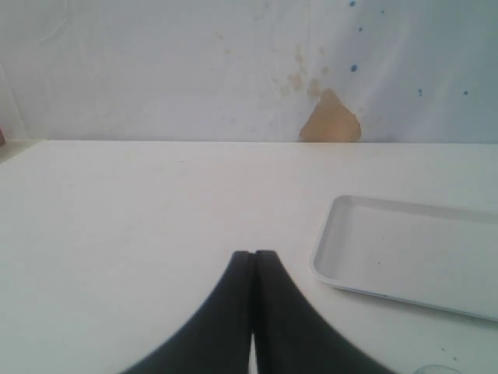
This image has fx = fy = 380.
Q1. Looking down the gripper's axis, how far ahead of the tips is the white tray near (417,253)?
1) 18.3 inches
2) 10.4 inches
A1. 2

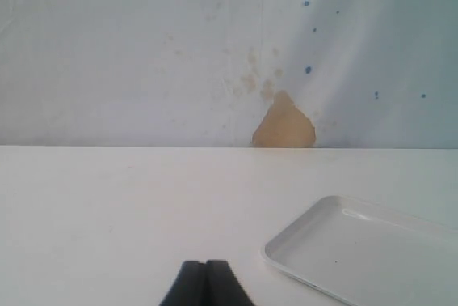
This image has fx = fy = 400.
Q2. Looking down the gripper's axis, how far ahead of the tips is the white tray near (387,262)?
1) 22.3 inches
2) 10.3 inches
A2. 2

